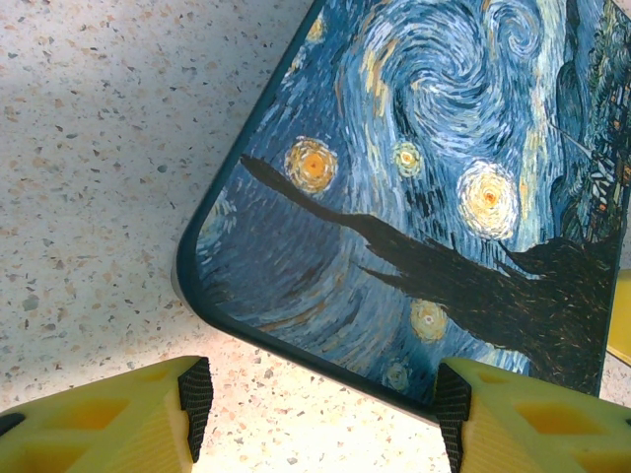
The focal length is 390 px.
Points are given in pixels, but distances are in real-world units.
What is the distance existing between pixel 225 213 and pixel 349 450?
5.05 inches

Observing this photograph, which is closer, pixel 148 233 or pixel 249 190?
pixel 249 190

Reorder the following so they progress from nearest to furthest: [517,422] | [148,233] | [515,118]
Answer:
1. [517,422]
2. [515,118]
3. [148,233]

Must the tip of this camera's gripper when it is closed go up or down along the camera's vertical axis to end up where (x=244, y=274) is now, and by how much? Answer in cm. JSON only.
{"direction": "up", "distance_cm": 2.6}

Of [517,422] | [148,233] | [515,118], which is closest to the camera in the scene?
[517,422]

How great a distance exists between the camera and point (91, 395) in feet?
0.23

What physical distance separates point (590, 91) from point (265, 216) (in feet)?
0.42

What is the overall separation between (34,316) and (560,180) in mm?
175

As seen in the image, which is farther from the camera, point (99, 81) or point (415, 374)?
point (99, 81)

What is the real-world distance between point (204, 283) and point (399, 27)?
3.28 inches

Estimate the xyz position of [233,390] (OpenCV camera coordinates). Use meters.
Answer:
(-0.031, 0.059, 0.145)

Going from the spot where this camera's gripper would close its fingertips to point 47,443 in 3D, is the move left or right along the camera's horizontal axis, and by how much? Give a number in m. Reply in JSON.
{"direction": "left", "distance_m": 0.042}

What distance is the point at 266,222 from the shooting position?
82mm

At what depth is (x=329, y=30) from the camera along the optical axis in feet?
0.31

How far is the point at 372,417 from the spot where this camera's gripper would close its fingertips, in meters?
0.09

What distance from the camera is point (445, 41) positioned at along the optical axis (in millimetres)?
109

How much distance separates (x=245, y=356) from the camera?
0.487ft

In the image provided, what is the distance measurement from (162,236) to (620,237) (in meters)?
0.16

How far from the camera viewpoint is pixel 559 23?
13.2cm

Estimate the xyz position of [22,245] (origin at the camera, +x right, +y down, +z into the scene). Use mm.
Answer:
(-97, 3, 125)

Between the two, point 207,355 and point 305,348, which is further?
point 207,355

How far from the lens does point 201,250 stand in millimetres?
76

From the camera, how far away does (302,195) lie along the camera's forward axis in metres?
0.09

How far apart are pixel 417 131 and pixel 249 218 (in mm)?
51

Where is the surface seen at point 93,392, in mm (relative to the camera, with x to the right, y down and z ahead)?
(-42, 29, 71)

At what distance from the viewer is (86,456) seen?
0.178 feet

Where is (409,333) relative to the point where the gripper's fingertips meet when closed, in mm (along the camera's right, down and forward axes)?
(22, -10, 0)
